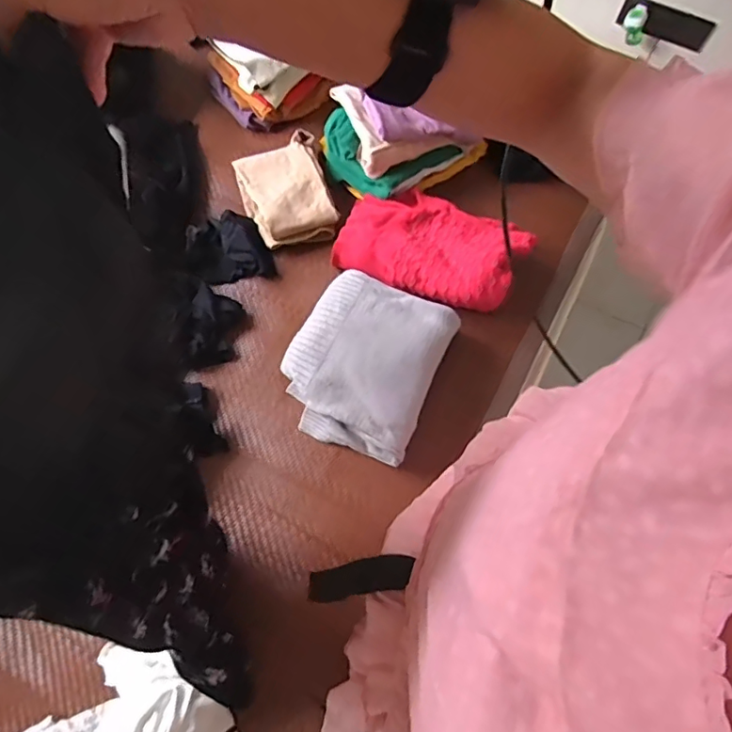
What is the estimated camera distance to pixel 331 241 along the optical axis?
96.4 centimetres

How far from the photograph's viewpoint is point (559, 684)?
0.588ft

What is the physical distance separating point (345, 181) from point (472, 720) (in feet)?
3.062

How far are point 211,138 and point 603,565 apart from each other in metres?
1.075

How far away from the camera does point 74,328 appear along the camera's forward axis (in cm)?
76.7

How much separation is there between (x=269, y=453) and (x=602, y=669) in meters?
0.722

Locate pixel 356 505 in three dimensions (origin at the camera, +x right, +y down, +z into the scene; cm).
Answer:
(-1.5, 21.1, 81.7)

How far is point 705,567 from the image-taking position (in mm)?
169

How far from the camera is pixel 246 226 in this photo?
95.1 centimetres

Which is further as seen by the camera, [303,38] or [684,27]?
[684,27]

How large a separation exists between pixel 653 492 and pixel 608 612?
0.043 m

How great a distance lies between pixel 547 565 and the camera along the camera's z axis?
0.198m

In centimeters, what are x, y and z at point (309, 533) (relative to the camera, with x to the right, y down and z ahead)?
(-8.5, 24.9, 80.6)

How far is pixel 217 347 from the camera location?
889 millimetres

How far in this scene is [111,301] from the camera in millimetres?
809

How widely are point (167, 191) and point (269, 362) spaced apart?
1.158 ft

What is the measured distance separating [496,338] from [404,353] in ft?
0.636

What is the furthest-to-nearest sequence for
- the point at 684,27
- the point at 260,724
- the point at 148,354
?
the point at 684,27
the point at 148,354
the point at 260,724

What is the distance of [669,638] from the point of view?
0.166 metres

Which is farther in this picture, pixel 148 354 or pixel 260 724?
pixel 148 354

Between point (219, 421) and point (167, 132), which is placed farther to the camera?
point (167, 132)

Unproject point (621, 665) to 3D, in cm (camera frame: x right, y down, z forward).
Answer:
(8.0, 9.4, 17.0)

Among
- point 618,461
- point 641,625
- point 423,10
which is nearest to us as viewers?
point 641,625
